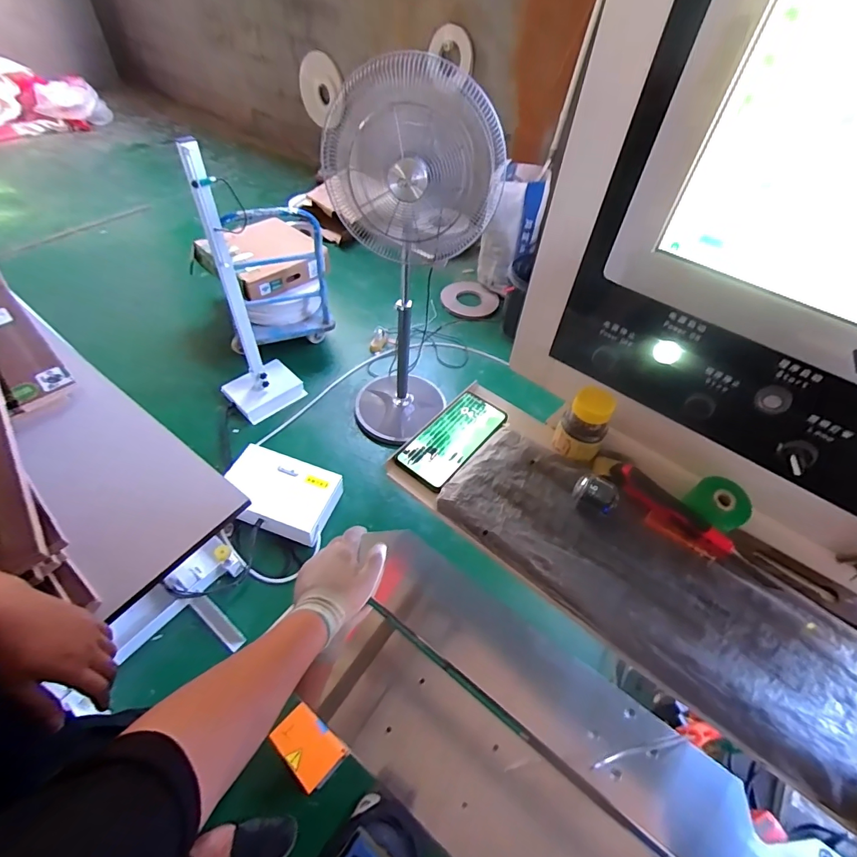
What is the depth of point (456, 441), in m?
0.58
